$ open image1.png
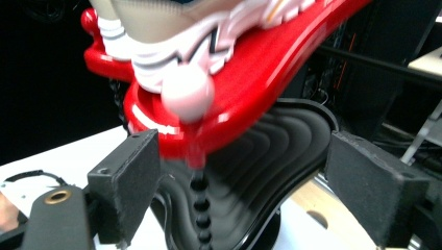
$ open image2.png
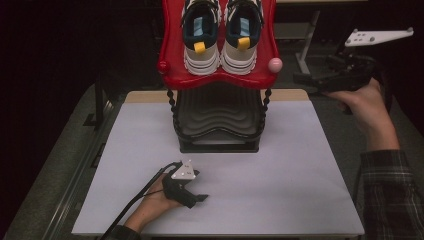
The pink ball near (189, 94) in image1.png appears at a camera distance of 12.0 cm.
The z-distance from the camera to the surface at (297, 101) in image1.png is 35.2 cm.
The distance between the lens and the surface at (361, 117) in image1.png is 148.7 cm.
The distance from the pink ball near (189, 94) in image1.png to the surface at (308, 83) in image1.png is 178.6 cm.
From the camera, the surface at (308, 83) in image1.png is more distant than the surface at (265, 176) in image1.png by 142.7 cm.
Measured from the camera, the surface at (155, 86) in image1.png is 18.4 cm away.
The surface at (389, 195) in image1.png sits 6.6 cm from the camera.
